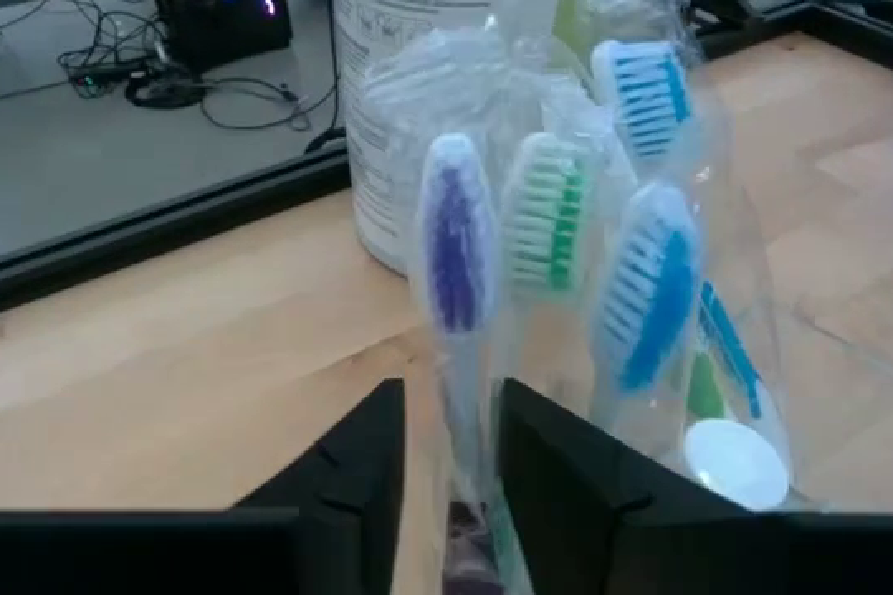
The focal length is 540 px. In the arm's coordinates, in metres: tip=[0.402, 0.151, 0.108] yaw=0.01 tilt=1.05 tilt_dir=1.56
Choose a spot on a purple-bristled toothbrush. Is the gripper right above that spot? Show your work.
Purple-bristled toothbrush: at (457, 266)
Where the gripper would land: (445, 395)
Offset right in the picture ≈ 0.000 m
Offset up in the picture ≈ 0.011 m
Picture right, in the arm's axes = (cos(yaw), sin(yaw)) = (cos(0.01), sin(0.01)) = (1.000, 0.010)
Picture up, in the arm's axes = (-sin(yaw), cos(yaw)) = (-0.010, 1.000)
Move = offset right · picture right + offset up · picture up = 0.000 · (1.000, 0.010) + 0.011 · (-0.010, 1.000) = (0.000, 0.011) m
New position = tip + move = (0.402, 0.151) + (0.000, 0.011) = (0.402, 0.162) m
Distance to move = √(0.000² + 0.011²) = 0.011 m
Lined up (within 0.02 m)? 0.011 < 0.02, so yes
